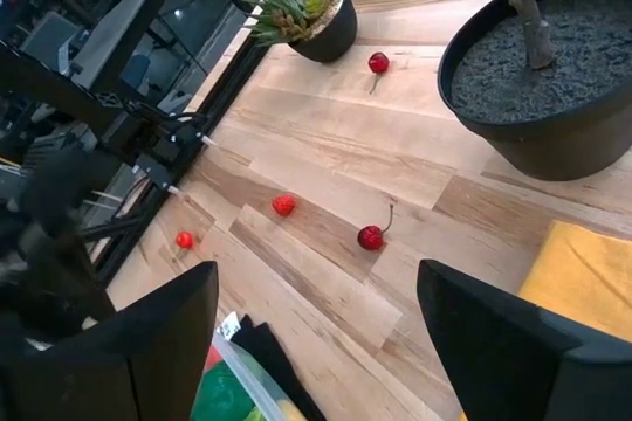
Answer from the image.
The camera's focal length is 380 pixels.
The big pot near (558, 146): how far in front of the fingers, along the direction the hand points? About 12.8 centimeters.
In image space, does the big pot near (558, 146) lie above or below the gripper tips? Above.
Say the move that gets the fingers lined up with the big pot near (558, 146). Right: 15.0 centimeters and up: 1.3 centimeters.
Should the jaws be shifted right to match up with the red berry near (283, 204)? Nope.
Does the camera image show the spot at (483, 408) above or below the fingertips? Below.
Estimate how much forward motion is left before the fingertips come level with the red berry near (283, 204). About 31.8 centimeters.
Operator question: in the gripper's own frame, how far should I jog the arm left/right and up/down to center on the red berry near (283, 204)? Left: 1.6 centimeters and down: 9.0 centimeters.
